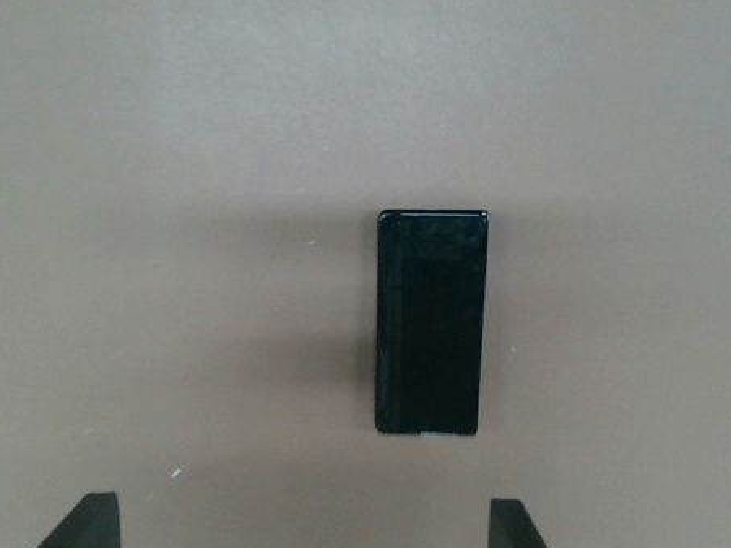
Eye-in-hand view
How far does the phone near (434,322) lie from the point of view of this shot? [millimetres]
Its depth is about 417 mm.

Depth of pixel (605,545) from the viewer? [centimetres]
I'd estimate 47.0 cm.

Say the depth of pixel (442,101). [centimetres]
It's roughly 40.0 cm from the lens.

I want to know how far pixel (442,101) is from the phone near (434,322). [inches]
They're about 5.6 in apart.

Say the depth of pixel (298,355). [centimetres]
Around 43.6 cm.

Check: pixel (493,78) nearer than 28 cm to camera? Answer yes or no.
No

